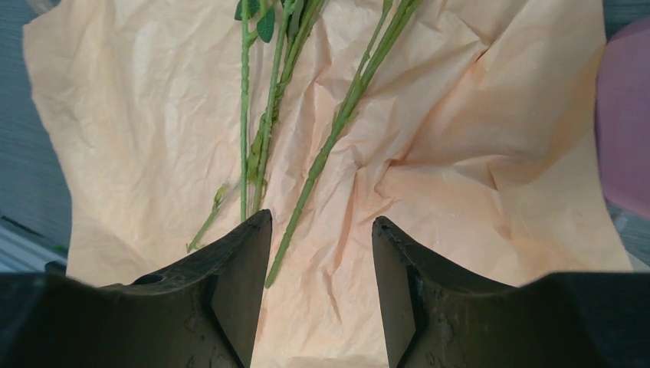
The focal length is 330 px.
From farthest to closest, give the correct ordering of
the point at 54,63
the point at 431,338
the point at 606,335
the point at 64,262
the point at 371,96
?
the point at 64,262
the point at 54,63
the point at 371,96
the point at 431,338
the point at 606,335

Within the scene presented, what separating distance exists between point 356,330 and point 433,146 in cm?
16.3

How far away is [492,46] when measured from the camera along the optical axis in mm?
179

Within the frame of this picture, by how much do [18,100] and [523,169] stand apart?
0.562m

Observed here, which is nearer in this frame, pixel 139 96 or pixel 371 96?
pixel 371 96

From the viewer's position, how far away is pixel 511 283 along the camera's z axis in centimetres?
19.9

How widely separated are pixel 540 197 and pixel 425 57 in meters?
0.104

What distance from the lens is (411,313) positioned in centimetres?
7.6

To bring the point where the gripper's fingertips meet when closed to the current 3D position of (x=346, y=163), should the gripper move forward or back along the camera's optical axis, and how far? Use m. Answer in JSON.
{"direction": "forward", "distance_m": 0.085}

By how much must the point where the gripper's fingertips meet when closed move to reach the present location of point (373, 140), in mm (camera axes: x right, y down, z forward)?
(34, -46, 70)

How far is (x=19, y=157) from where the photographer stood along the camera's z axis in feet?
1.464

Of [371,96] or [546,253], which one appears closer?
[546,253]

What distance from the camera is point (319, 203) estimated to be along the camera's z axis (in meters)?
0.255

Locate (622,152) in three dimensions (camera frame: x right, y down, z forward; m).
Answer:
(0.106, -0.012, 0.118)

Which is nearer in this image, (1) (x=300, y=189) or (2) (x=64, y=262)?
(1) (x=300, y=189)

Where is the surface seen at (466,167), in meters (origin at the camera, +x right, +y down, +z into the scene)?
(0.075, -0.009, 0.178)

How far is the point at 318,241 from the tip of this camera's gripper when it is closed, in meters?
0.118

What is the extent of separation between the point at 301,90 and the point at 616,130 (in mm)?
180

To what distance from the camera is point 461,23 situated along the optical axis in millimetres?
185

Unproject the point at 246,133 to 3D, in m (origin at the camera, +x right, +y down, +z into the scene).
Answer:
(-0.064, -0.042, 0.266)

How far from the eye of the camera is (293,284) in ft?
0.938

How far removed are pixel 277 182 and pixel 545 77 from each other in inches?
7.44

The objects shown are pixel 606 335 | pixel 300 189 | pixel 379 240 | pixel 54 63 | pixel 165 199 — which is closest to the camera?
pixel 606 335

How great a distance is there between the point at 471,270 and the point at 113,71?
0.359 metres

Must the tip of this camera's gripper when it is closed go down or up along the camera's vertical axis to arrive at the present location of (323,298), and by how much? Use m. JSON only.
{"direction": "down", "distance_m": 0.078}

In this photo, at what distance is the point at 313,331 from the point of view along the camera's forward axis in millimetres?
289

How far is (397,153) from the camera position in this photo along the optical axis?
21.0cm
